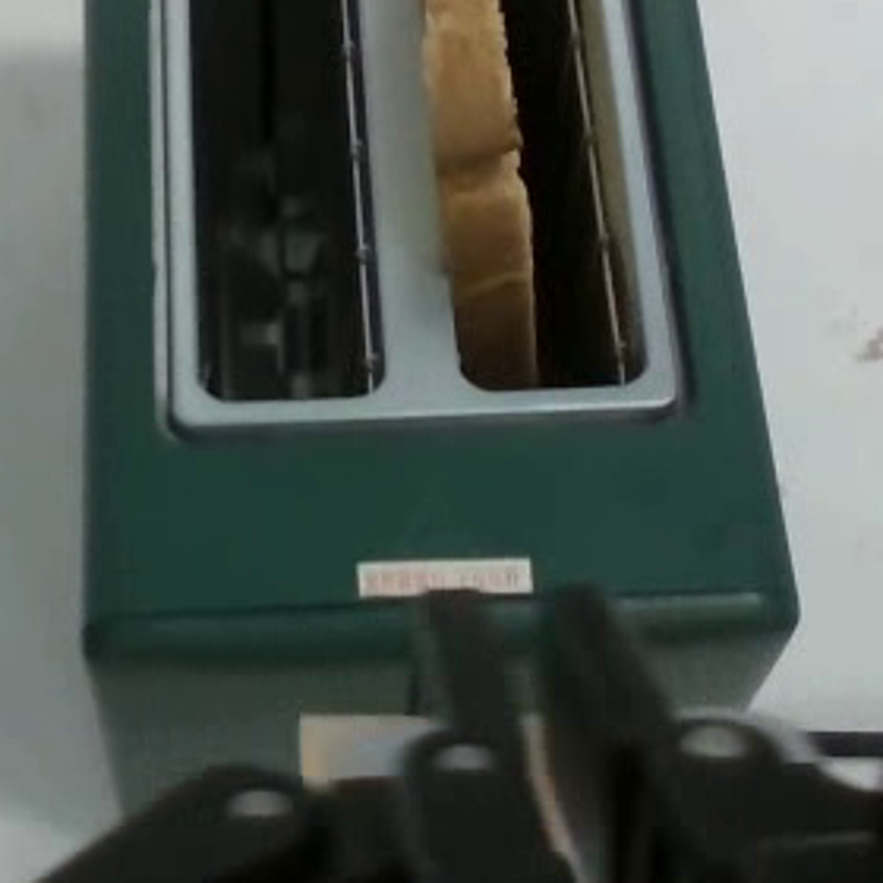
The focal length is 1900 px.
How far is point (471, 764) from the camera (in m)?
0.145
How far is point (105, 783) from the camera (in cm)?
48.2
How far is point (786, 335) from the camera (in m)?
0.530
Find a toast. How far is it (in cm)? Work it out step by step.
Position in the image: (474, 93)
Edges: (423, 75), (508, 67)
Span in pixels = √((508 − 423)² + (75 − 67)²) = 85 px
Actual span ≈ 1.5 cm
Distance = focal length × actual span ÷ span in pixels = 1900 × 1.5 ÷ 85 = 33.5 cm
